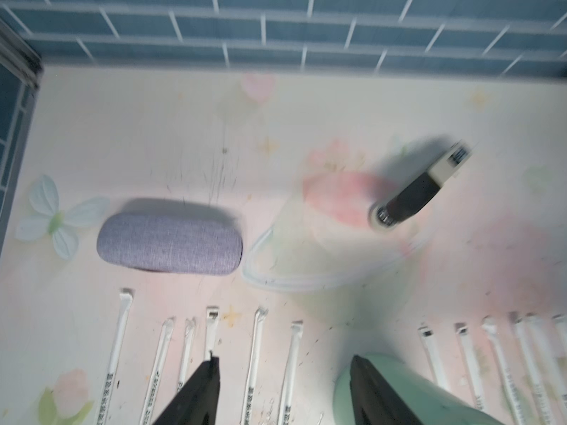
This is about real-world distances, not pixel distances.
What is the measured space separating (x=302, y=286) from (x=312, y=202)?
4.08 inches

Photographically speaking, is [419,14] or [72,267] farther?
[419,14]

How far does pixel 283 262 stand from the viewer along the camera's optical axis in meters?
0.300

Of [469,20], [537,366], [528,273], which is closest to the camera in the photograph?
[537,366]

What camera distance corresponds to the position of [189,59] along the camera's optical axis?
1.297ft

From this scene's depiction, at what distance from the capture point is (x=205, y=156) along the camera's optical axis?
33.5 cm

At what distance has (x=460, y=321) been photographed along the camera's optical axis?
0.954 feet

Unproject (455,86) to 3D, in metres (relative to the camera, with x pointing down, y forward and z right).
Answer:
(-0.184, 0.387, 0.270)

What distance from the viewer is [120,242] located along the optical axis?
0.265m

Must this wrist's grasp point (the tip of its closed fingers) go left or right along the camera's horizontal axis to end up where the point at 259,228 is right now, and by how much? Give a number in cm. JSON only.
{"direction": "left", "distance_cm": 3.2}

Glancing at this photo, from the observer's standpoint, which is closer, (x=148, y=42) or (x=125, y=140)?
(x=125, y=140)

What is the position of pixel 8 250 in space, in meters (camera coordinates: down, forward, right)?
(0.043, 0.291, -0.338)

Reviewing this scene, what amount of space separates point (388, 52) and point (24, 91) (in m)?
0.555

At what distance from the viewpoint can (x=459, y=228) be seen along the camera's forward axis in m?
0.322

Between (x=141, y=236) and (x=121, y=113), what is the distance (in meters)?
0.191

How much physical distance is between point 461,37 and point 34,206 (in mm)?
618

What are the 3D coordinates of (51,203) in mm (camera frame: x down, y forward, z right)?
(-11, 309, -300)

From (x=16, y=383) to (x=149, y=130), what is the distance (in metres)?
0.317

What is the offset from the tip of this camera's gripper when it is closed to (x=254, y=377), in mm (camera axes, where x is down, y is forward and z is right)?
(121, 171, -34)

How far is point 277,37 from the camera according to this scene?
36.0 centimetres

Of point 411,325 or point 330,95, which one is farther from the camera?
point 330,95

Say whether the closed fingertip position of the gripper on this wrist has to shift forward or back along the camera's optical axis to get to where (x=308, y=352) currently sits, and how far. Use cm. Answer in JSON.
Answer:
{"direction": "forward", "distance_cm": 18.1}

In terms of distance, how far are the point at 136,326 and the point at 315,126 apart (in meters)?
0.336

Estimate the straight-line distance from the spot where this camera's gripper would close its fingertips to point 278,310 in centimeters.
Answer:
20.0

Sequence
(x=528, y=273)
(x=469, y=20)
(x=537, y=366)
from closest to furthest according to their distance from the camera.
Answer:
1. (x=537, y=366)
2. (x=528, y=273)
3. (x=469, y=20)

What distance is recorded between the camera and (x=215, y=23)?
34.5 centimetres

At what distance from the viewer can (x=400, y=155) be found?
13.70 inches
